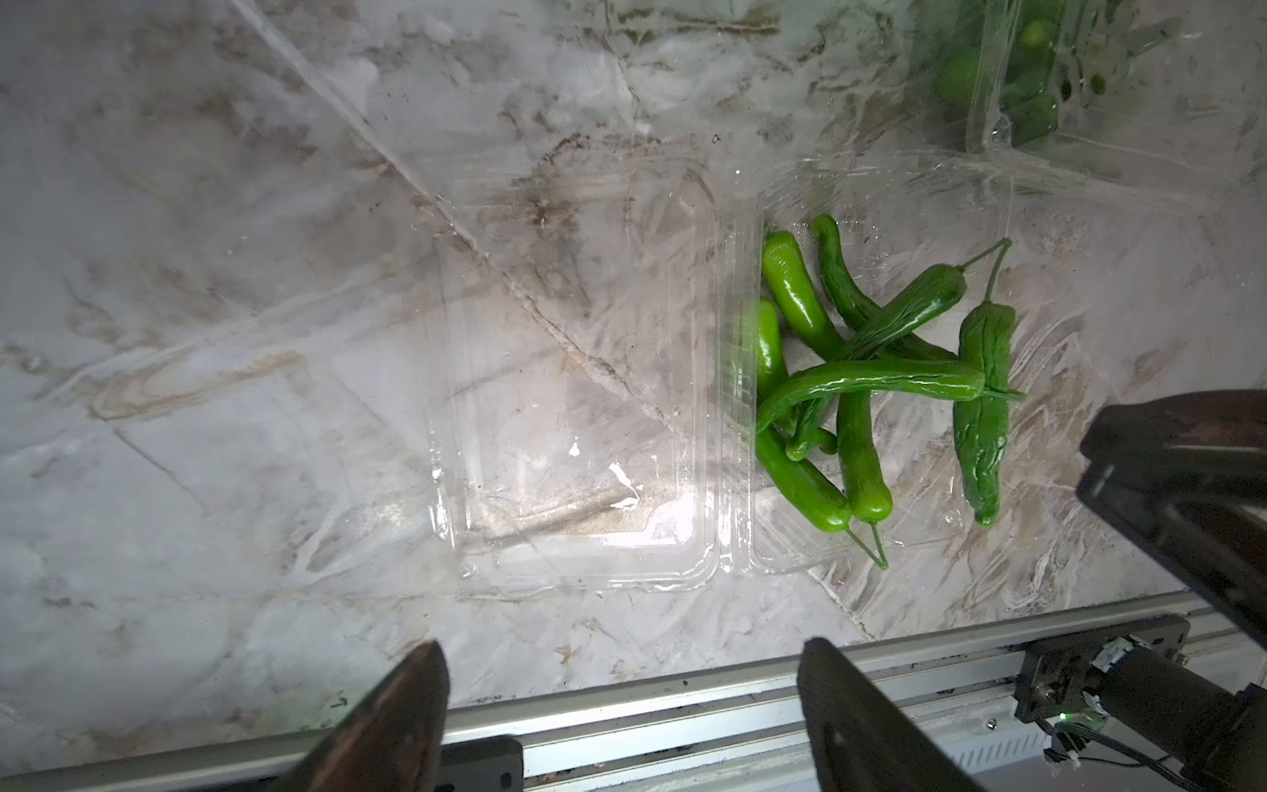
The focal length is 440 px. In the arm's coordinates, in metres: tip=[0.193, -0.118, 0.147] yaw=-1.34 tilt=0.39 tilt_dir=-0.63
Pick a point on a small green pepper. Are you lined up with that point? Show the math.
Small green pepper: pixel (987, 325)
Where the gripper would land: (545, 455)
Error right in the image: about 0.175 m
Error up in the image: about 0.062 m
Image right, in the arm's axes = (cos(yaw), sin(yaw)) = (cos(-1.34), sin(-1.34)) = (0.229, -0.973)
Image up, in the arm's axes = (-sin(yaw), cos(yaw)) = (0.973, 0.229)
Move = error right * image right + error up * image up = 0.175 * (0.229, -0.973) + 0.062 * (0.973, 0.229) = (0.100, -0.156) m
New position = tip + move = (0.193, -0.118) + (0.100, -0.156) = (0.293, -0.274) m
Length of the move = sqrt(0.100^2 + (-0.156)^2) = 0.185 m
Lined up (within 0.02 m)? 0.185 >= 0.02, so no
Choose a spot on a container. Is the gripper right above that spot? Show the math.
Container: pixel (917, 210)
Where the gripper would land: (545, 455)
Error right in the image: about 0.213 m
Error up in the image: about 0.118 m
Image right, in the arm's axes = (cos(yaw), sin(yaw)) = (cos(-1.34), sin(-1.34)) = (0.229, -0.973)
Image up, in the arm's axes = (-sin(yaw), cos(yaw)) = (0.973, 0.229)
Move = error right * image right + error up * image up = 0.213 * (0.229, -0.973) + 0.118 * (0.973, 0.229) = (0.164, -0.180) m
New position = tip + move = (0.193, -0.118) + (0.164, -0.180) = (0.357, -0.298) m
Length of the move = sqrt(0.164^2 + (-0.180)^2) = 0.244 m
Lined up (within 0.02 m)? 0.244 >= 0.02, so no
